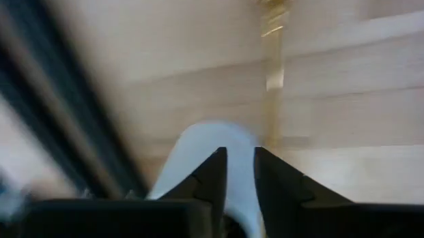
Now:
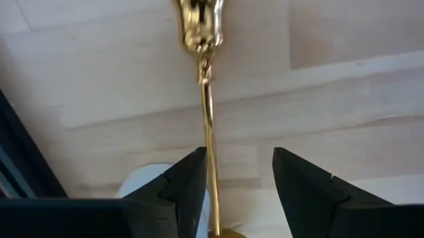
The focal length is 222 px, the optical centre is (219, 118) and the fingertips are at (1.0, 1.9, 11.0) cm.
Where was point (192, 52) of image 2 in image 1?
[259, 3]
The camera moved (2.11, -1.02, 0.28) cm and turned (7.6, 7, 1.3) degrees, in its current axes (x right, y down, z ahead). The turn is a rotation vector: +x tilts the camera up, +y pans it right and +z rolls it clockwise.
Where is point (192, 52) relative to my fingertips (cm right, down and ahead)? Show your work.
In image 1: (259, 3)
Lens distortion: small
With the camera's turn undone = (259, 3) rotated by (-7.6, -7, -1.3) degrees = (228, 39)
Parallax in x = 228 − 192 = 36 px
Pixels from centre = 228 − 219 = 9 px
Depth = (focal length × move right − pixels from centre × move ahead) ÷ parallax = (222 × 2.11 − 9 × 0.28) ÷ 36 = (468.42 − 2.52) ÷ 36 = 465.9 ÷ 36 = 12.9 cm
Right of the camera = (x − centre x) × depth ÷ focal length = (192 − 219) × 12.9 ÷ 222 = -1.6 cm
Down from the camera = (y − centre y) × depth ÷ focal length = (52 − 118) × 12.9 ÷ 222 = -3.8 cm
Offset = (right, down, depth) − fingertips = (-1.6, -3.8, 12.9) − (1.0, 1.9, 11.0) = (-2.6, -5.7, 1.9) cm
Between the fingers? no
